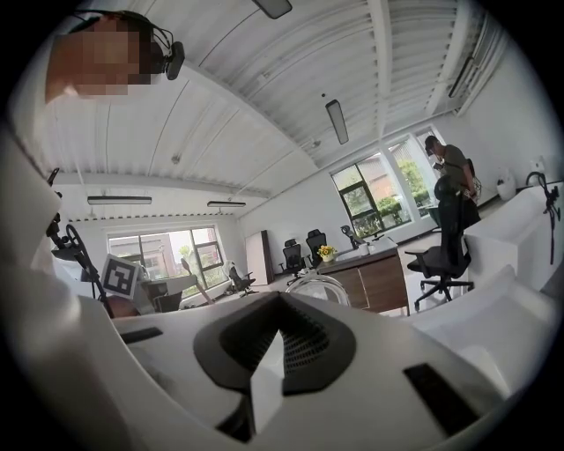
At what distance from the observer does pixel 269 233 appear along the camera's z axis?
13.936 ft

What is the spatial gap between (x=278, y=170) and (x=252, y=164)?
70.7 centimetres

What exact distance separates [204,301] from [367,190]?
5.143 metres

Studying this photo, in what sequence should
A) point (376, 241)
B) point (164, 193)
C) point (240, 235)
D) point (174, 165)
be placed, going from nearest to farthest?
point (376, 241) → point (174, 165) → point (164, 193) → point (240, 235)

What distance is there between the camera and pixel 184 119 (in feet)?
3.475

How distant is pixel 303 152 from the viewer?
2439 millimetres

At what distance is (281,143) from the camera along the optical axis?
213.5 centimetres

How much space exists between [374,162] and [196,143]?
3.768 metres

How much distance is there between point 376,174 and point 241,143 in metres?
3.145

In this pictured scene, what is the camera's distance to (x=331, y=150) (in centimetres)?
283.3

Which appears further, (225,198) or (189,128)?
(225,198)

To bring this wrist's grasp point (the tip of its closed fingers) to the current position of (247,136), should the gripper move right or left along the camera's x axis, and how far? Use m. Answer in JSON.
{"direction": "left", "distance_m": 0.521}

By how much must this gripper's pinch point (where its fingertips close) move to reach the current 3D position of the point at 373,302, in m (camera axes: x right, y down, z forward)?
(0.852, 0.682, 0.897)

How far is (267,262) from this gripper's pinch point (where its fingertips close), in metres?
4.015

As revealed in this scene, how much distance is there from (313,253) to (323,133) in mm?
2548

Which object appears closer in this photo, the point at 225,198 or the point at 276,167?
the point at 276,167

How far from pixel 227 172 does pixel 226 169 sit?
0.102m

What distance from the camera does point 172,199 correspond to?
2324 millimetres

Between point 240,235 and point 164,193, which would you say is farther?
point 240,235

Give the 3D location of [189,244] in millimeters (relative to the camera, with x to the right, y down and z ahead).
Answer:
(-2765, 601, 3471)

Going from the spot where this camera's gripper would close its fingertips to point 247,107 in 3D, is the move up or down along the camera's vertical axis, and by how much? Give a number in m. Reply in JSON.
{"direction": "up", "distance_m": 1.338}

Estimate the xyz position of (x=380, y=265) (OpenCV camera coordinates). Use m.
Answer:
(0.835, 0.356, 0.970)

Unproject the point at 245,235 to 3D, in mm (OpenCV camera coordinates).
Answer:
(-1356, 411, 4693)

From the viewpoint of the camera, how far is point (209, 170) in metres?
2.103

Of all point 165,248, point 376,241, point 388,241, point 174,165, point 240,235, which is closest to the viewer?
point 388,241

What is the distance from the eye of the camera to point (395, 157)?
246.5 centimetres

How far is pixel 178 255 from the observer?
122.66 inches
